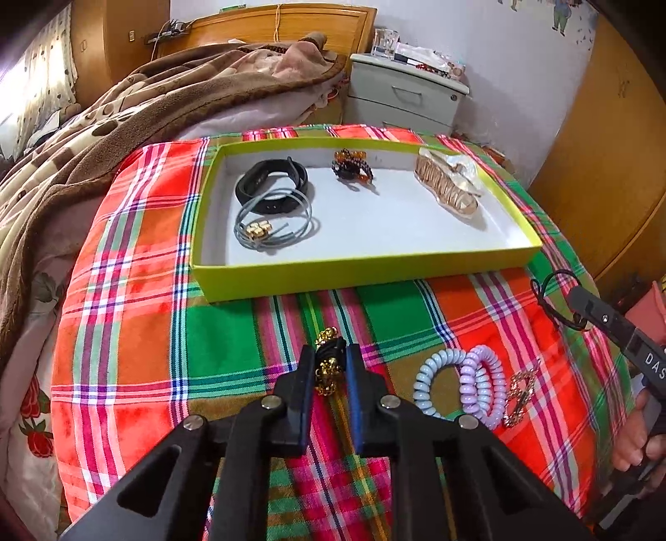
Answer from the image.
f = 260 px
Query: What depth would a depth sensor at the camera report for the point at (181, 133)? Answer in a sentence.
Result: The estimated depth of the point at (181, 133) from the camera is 32.8 cm.
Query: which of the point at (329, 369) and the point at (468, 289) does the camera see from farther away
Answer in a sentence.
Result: Out of the point at (329, 369) and the point at (468, 289), the one further from the camera is the point at (468, 289).
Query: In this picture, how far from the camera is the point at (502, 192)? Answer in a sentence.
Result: Relative to the camera, the point at (502, 192) sits at a depth of 21.1 cm.
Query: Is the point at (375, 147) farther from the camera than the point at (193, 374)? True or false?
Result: True.
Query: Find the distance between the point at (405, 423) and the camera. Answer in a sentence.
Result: The z-distance from the camera to the point at (405, 423) is 6.4 cm.
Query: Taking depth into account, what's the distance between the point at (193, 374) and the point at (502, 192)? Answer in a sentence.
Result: The actual distance between the point at (193, 374) and the point at (502, 192) is close to 30.8 cm.
